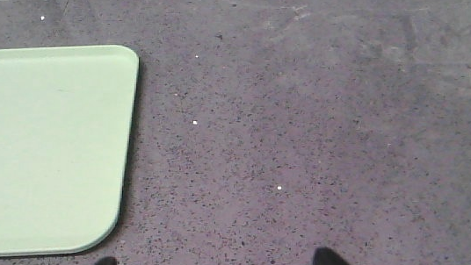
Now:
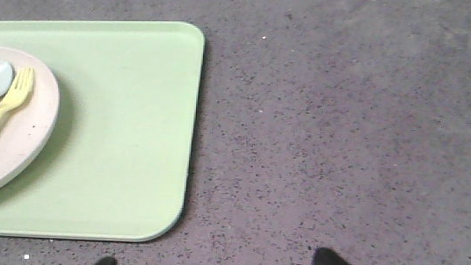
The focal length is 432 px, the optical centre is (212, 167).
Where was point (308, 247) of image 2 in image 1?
[242, 243]
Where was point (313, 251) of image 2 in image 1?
[246, 246]
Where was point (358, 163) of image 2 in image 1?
[287, 163]
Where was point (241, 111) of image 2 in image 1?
[175, 123]
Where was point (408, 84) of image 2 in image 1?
[329, 90]
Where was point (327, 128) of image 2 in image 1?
[257, 134]
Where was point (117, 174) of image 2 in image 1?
[52, 190]
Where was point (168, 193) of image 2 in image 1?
[104, 204]
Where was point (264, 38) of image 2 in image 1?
[196, 57]
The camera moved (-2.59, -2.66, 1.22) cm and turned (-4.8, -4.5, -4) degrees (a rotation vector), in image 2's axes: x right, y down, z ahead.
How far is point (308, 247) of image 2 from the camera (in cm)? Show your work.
Match in image 1: (242, 243)
Lens distortion: small
With the camera's turn undone = (242, 243) rotated by (4.8, 4.5, 4) degrees = (272, 210)
Shift in y = 210 - 247 = -37 px
Pixels from centre = 210 - 167 = 43 px
Depth = (focal length × move down - pixels from centre × move ahead) / shift = (432 × (-2.66) - 43 × 1.22) / (-37) = (-1149.12 - 52.46) / (-37) = -1201.58 / (-37) = 32.5 cm
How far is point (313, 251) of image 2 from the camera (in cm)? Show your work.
Match in image 1: (246, 246)
Lens distortion: small
With the camera's turn undone = (246, 246) rotated by (4.8, 4.5, 4) degrees = (275, 213)
Shift in x = 275 - 313 = -38 px
Pixels from centre = 275 - 212 = 63 px
Depth = (focal length × move right - pixels from centre × move ahead) / shift = (432 × (-2.59) - 63 × 1.22) / (-38) = (-1118.88 - 76.86) / (-38) = -1195.74 / (-38) = 31.5 cm
